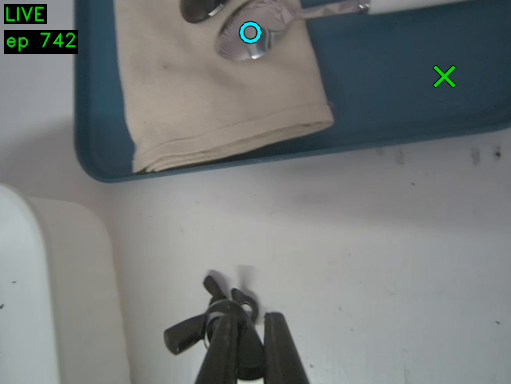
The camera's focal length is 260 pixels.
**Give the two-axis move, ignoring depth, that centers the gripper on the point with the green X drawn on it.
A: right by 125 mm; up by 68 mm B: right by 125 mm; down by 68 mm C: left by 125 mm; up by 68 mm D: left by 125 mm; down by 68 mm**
A

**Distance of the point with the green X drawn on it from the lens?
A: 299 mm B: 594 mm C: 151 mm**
C

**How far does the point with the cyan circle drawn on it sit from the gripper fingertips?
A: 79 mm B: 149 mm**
B

